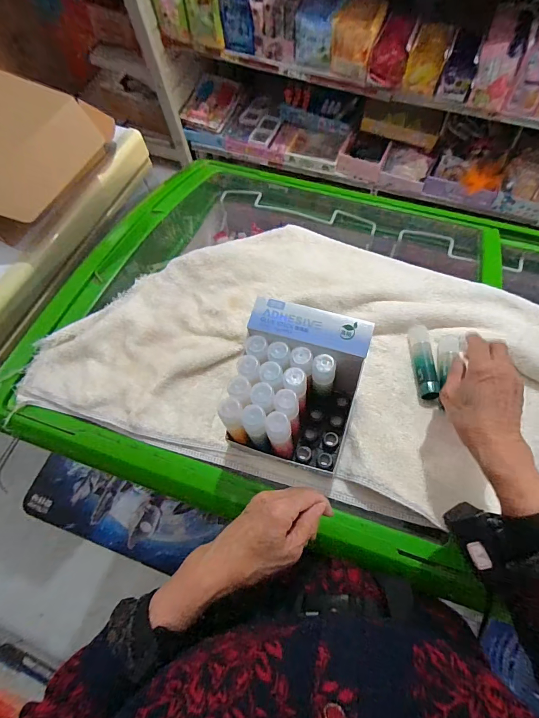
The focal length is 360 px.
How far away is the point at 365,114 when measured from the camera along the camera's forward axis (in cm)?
162.8

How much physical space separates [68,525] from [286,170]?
175.6cm

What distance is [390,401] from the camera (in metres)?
0.43

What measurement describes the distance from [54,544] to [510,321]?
4.936 feet

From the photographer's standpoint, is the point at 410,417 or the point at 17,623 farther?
the point at 17,623

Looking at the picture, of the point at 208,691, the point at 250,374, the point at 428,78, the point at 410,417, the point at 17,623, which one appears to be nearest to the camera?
the point at 208,691

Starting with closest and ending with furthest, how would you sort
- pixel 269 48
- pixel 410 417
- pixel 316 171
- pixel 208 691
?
pixel 208 691 < pixel 410 417 < pixel 269 48 < pixel 316 171

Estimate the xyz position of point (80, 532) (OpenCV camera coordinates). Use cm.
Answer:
(-65.7, 61.8, 129.3)

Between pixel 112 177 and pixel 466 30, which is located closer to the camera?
pixel 112 177

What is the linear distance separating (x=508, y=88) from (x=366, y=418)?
1387 millimetres

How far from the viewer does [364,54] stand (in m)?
1.34

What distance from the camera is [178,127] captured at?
5.933 ft

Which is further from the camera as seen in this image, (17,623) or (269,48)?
(269,48)

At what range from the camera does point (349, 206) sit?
0.71 m

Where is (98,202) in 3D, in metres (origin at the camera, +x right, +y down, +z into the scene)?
(-0.324, -0.296, 0.746)

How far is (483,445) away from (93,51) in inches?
100.10

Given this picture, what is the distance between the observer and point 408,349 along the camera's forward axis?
1.522ft

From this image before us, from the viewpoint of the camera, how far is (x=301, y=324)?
370mm

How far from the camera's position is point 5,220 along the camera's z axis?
673 mm

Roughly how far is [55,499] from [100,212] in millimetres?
1077

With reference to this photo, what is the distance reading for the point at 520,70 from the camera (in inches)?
45.31

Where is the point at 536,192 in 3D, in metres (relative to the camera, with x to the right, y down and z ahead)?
(1.151, -0.708, 1.529)

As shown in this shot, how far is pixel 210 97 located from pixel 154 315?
178.8cm
